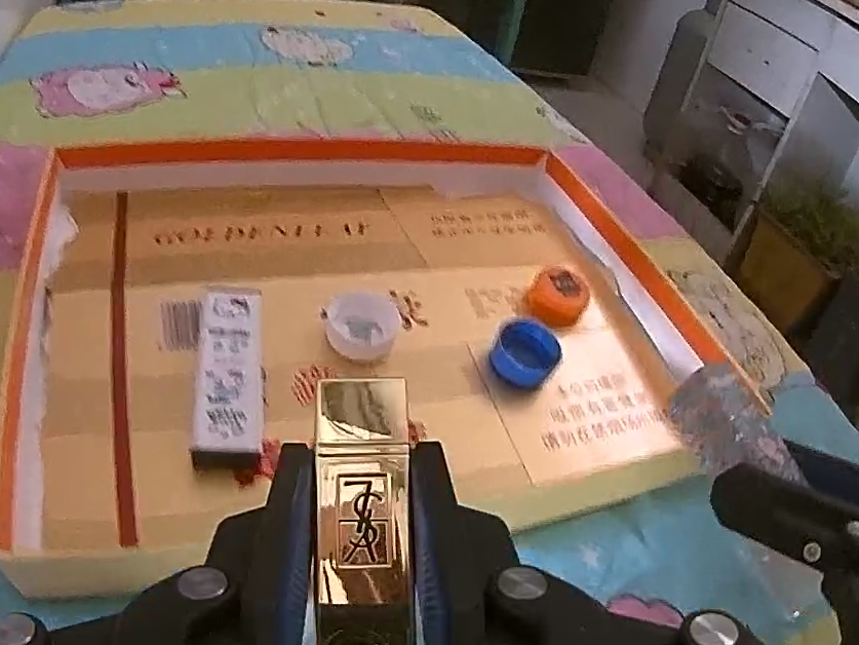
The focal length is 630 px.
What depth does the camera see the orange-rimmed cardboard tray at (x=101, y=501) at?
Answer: I'd estimate 19.4cm.
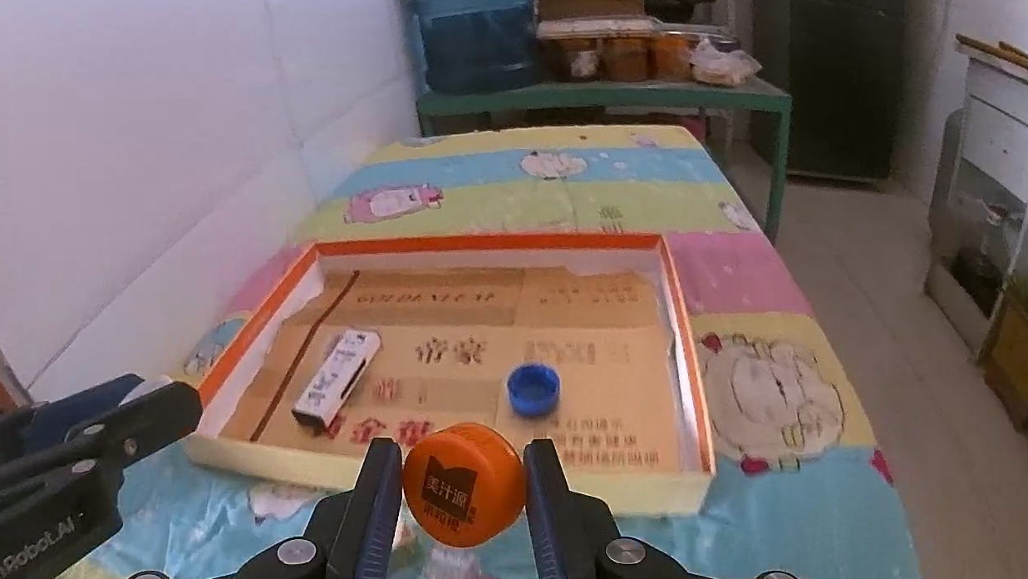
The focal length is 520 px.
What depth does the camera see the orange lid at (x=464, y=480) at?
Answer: I'd estimate 11.6cm.
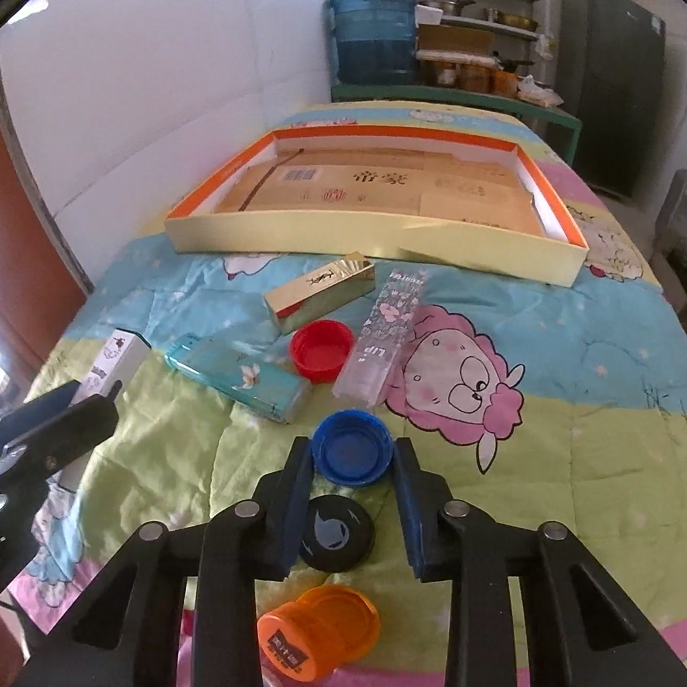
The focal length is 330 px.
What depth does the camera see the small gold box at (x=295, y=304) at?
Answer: I'd estimate 16.1cm.
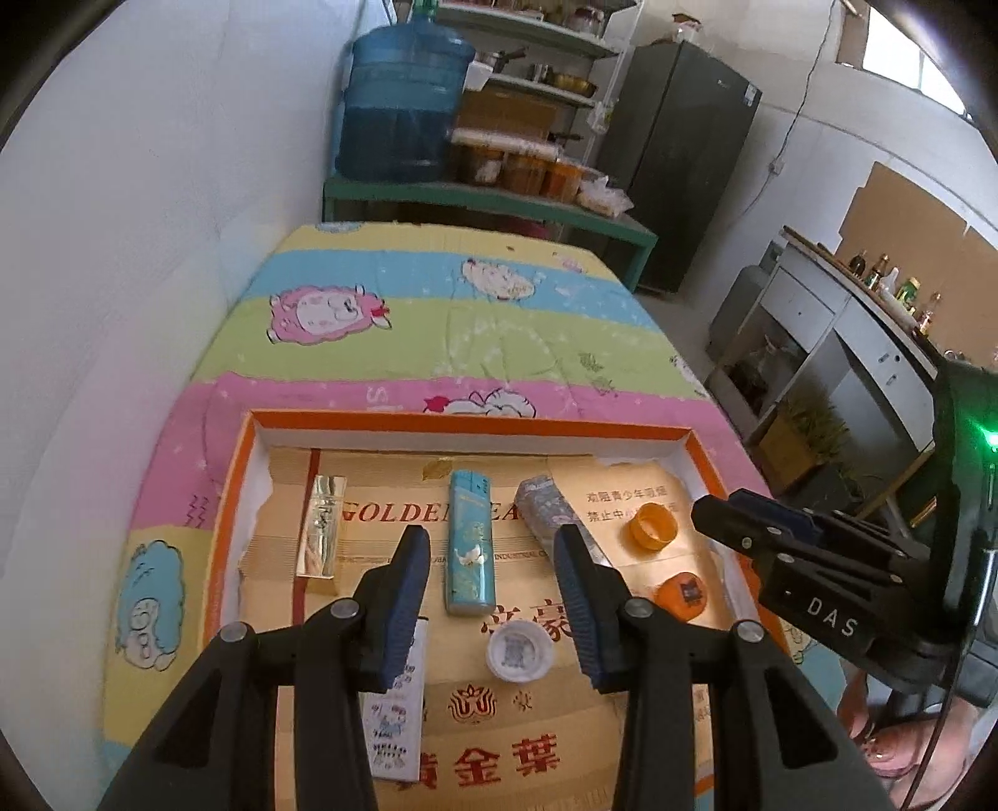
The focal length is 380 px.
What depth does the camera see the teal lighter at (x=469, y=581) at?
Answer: I'd estimate 16.9cm.
